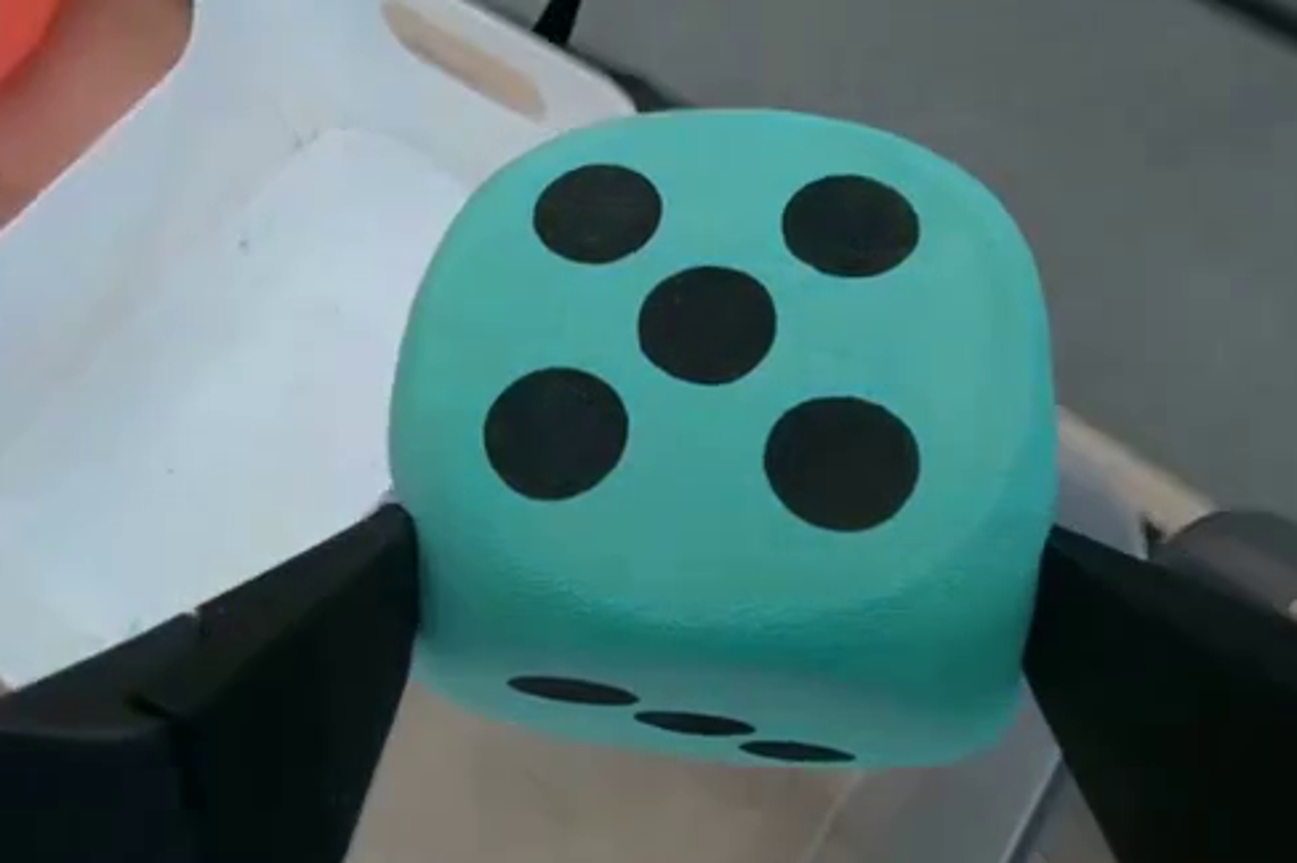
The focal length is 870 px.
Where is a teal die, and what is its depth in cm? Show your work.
Location: (725, 392)
Edges: (392, 428), (1052, 445)
Size in pixels = √((1052 - 392)² + (445 - 428)²) = 660 px
Real size ≈ 7.2 cm
Distance from the camera = focal length · real size / size in pixels = 870 · 7.2 / 660 = 9.5 cm
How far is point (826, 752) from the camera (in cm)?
10.8
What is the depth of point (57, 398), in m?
0.251
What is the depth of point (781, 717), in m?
0.099
